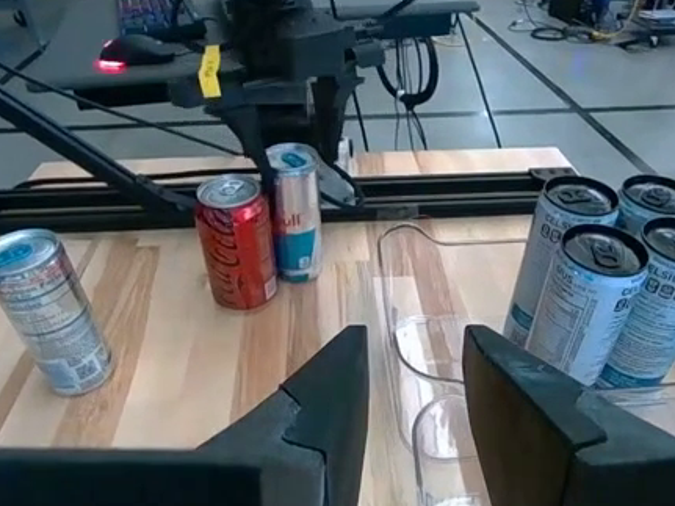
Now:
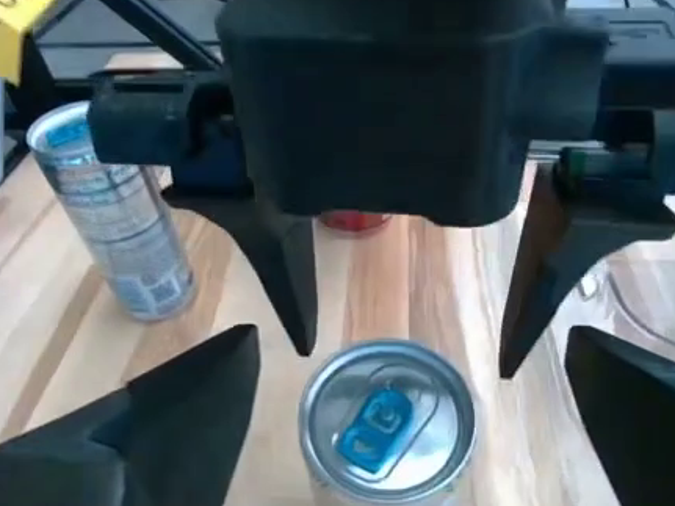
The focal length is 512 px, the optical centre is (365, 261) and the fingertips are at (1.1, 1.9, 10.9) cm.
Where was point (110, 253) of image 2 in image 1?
[41, 343]
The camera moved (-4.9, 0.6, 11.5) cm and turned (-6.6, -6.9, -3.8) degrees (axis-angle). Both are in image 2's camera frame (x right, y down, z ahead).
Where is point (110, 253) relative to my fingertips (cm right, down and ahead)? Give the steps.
Match in image 1: (41, 343)
Lens distortion: small, but the parallax is too slight for a reliable depth
Estimated depth ≈ 29.9 cm
Right of the camera ≈ -15.1 cm
Down from the camera ≈ -0.5 cm
From the fingertips = (right, down, depth) - fingertips = (-15.1, -0.5, 29.9) - (1.1, 1.9, 10.9) = (-16.2, -2.4, 19.0) cm
Would closing now pinch that exact spot? no
